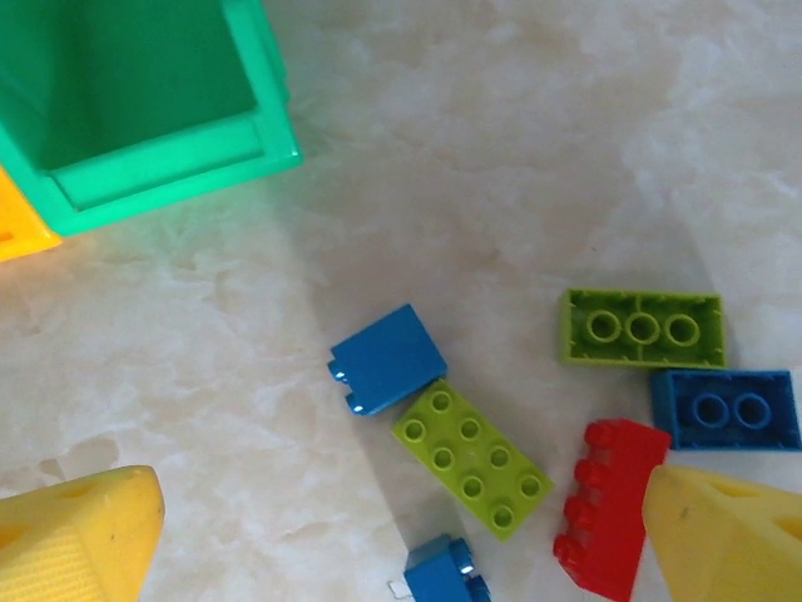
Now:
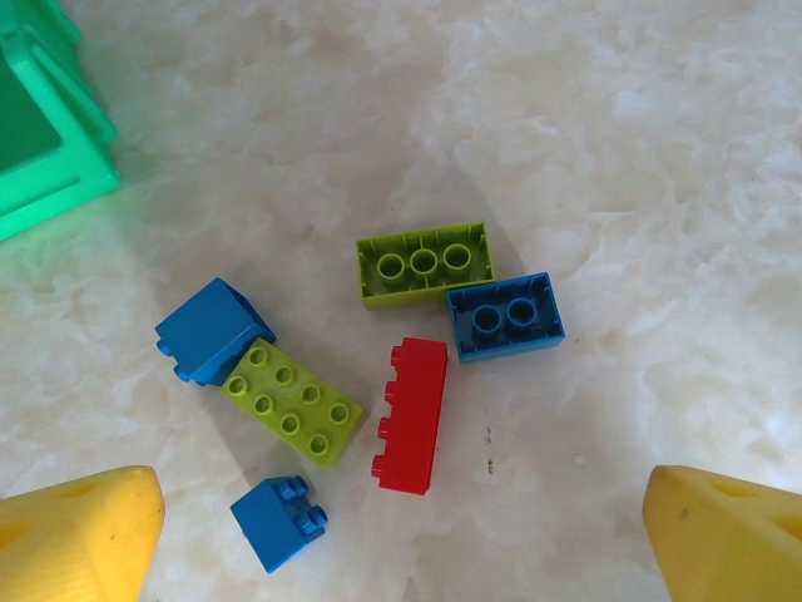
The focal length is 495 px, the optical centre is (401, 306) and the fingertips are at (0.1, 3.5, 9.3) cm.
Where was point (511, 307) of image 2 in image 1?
[741, 403]
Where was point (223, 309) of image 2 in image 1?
[410, 342]
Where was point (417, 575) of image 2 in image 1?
out of view
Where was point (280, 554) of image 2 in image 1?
out of view
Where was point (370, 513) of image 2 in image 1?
[533, 592]
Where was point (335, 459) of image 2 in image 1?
[513, 533]
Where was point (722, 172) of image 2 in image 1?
out of view
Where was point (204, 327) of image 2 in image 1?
[389, 360]
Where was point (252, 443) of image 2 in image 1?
[408, 487]
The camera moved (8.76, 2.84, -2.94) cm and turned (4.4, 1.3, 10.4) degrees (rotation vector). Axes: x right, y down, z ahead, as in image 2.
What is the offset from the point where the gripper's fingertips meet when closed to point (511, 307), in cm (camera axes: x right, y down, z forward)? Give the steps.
In image 1: (741, 403)
Lens distortion: small
Without the rotation = (741, 403) rotated by (-4.4, -1.3, -10.4) degrees = (744, 379)
Disparity in x = 744 − 511 = 233 px
Pixels from centre = 744 − 401 = 343 px
Depth = (focal length × move right − pixels from centre × move ahead) ÷ disparity = (495 × 8.76 − 343 × (-2.94)) ÷ 233 = (4336.2 − (-1008.42)) ÷ 233 = 5344.62 ÷ 233 = 22.9 cm
Right of the camera = (x − centre x) × depth ÷ focal length = (511 − 401) × 22.9 ÷ 495 = 5.1 cm
Down from the camera = (y − centre y) × depth ÷ focal length = (307 − 306) × 22.9 ÷ 495 = 0.0 cm
From the fingertips = (right, down, depth) − fingertips = (5.1, 0.0, 22.9) − (0.1, 3.5, 9.3) = (5.0, -3.5, 13.6) cm
Between the fingers? no
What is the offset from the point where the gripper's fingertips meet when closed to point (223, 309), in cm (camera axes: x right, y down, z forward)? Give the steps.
In image 1: (410, 342)
Lens distortion: small
Without the rotation = (410, 342) rotated by (-4.4, -1.3, -10.4) degrees = (409, 379)
Disparity in x = 409 − 223 = 186 px
Pixels from centre = 409 − 401 = 8 px
Depth = (focal length × move right − pixels from centre × move ahead) ÷ disparity = (495 × 8.76 − 8 × (-2.94)) ÷ 186 = (4336.2 − (-23.52)) ÷ 186 = 4359.72 ÷ 186 = 23.4 cm
Right of the camera = (x − centre x) × depth ÷ focal length = (223 − 401) × 23.4 ÷ 495 = -8.4 cm
Down from the camera = (y − centre y) × depth ÷ focal length = (309 − 306) × 23.4 ÷ 495 = 0.1 cm
From the fingertips = (right, down, depth) − fingertips = (-8.4, 0.1, 23.4) − (0.1, 3.5, 9.3) = (-8.5, -3.4, 14.1) cm
Between the fingers? no
